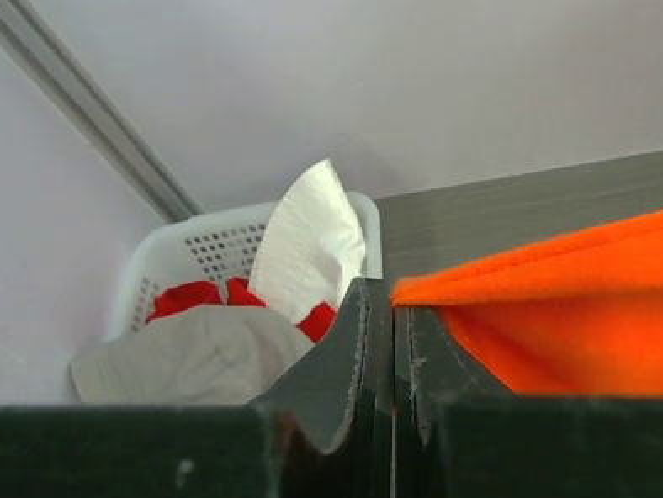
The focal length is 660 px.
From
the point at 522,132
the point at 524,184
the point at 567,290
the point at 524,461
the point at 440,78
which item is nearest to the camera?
the point at 524,461

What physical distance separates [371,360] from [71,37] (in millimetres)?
564

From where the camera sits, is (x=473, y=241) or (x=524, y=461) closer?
(x=524, y=461)

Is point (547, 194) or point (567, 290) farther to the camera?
point (547, 194)

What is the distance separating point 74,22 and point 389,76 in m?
0.268

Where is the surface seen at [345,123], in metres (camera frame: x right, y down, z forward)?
(0.015, -0.123, 0.646)

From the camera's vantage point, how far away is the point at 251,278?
2.233 ft

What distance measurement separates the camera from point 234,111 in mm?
640

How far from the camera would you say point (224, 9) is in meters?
0.541

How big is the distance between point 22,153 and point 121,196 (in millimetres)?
132

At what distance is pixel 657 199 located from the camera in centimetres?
63.6

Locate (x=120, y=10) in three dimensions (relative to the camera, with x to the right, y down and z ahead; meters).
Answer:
(-0.171, -0.195, 0.549)

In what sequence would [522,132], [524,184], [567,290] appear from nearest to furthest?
[567,290]
[522,132]
[524,184]

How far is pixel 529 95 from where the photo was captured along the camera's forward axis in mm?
602

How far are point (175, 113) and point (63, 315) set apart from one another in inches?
8.24

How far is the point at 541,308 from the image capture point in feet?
0.457

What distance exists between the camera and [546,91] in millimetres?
597

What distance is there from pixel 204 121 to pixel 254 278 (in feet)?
0.531

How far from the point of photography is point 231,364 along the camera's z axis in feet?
1.772

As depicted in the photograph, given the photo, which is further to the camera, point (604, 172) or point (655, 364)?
point (604, 172)

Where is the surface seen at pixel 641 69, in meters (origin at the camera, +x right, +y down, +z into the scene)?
(0.282, -0.163, 0.567)

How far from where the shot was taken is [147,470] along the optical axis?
3.3cm

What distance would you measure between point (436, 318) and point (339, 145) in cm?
56.9
